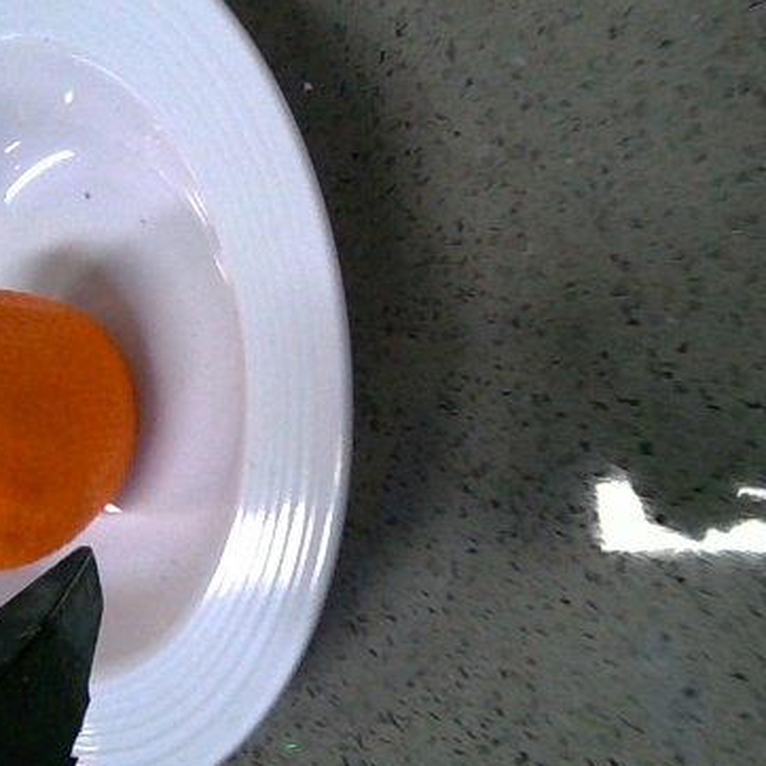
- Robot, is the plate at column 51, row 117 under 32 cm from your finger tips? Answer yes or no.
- Yes.
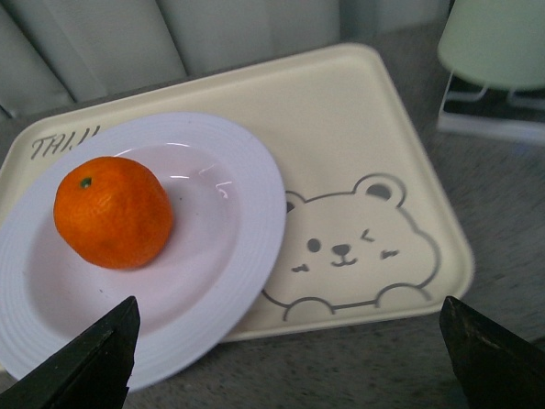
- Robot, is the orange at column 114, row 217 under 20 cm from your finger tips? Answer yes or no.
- Yes.
